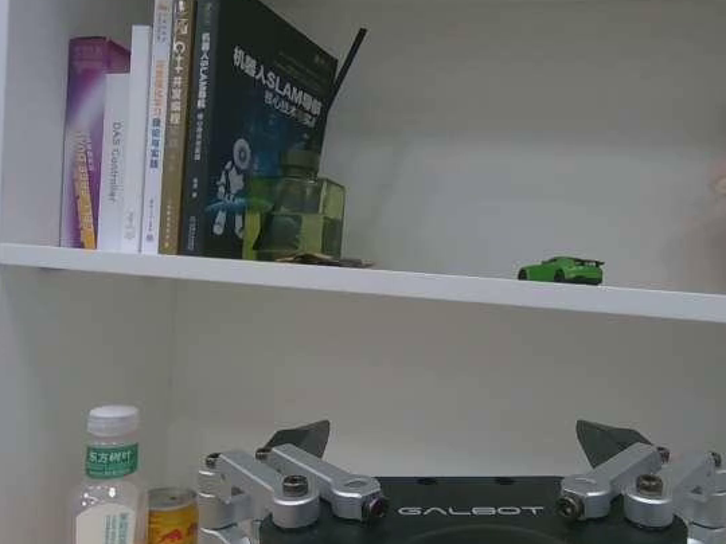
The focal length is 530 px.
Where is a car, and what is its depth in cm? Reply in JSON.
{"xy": [559, 267], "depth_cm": 42.1}
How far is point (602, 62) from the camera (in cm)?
57.7
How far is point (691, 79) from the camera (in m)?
0.56
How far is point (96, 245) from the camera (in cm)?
50.3
